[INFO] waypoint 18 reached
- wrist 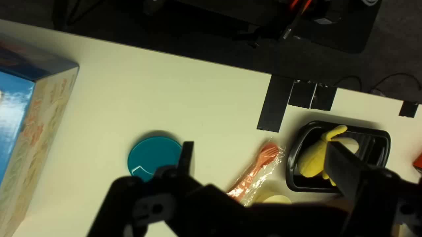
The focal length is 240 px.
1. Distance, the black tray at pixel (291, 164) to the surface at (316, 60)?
Best guess: 103.4 cm.
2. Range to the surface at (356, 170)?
Its depth is about 12.6 cm.
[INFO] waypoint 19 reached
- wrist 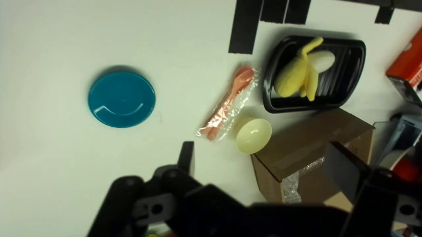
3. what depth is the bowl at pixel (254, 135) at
The camera is 51.5 cm from the bowl at pixel (254, 135).
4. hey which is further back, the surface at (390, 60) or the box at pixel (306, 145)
Probably the surface at (390, 60).
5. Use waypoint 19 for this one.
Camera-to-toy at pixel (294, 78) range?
Around 44.4 cm.
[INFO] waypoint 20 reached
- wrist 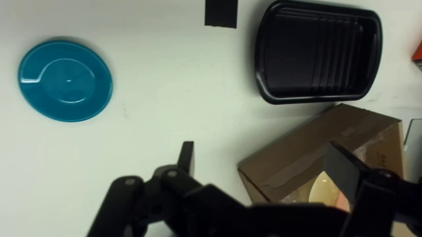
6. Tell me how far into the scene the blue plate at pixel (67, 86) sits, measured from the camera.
Its depth is about 29.7 cm.
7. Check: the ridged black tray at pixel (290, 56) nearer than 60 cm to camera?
Yes.
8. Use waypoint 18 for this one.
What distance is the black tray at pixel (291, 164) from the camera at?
Close to 47.7 cm.
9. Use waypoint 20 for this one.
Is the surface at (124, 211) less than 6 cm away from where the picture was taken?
No.
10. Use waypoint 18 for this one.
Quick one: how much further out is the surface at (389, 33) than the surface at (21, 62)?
Around 116.3 cm deeper.
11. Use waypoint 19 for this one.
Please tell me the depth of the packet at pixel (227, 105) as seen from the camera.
It's roughly 46.4 cm from the lens.
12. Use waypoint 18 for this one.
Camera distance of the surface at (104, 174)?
I'd estimate 41.5 cm.
